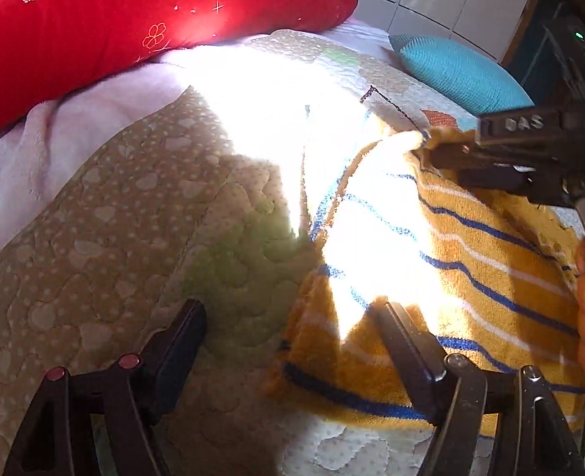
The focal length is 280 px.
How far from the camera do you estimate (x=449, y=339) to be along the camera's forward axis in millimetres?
110

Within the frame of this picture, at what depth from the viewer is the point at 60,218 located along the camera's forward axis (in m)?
0.113

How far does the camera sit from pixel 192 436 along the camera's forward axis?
0.254 ft

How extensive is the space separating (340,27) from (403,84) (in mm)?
647

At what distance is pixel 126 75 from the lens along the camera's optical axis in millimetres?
231

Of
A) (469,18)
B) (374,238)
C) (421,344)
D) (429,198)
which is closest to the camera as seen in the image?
(421,344)

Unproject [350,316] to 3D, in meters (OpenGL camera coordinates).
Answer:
(0.023, -0.032, -0.109)

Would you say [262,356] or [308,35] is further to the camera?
[308,35]

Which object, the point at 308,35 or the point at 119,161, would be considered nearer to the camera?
the point at 119,161

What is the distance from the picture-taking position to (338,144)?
17.5cm

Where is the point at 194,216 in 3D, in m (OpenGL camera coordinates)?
(-0.051, 0.011, -0.140)

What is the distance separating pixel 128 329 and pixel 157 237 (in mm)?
49

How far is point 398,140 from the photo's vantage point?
177 mm

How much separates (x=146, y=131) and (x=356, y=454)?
224 millimetres

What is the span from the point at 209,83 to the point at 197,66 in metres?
0.051

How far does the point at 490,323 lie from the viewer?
11.9cm

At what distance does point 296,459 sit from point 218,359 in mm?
51

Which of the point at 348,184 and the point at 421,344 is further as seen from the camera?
the point at 348,184

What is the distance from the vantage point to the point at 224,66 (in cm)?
27.3

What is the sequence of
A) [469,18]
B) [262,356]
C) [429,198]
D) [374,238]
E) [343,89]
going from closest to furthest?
[262,356], [374,238], [429,198], [343,89], [469,18]

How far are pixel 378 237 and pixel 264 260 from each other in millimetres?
57

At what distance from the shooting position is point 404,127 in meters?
0.305

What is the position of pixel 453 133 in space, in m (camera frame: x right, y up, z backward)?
(0.114, 0.073, -0.166)
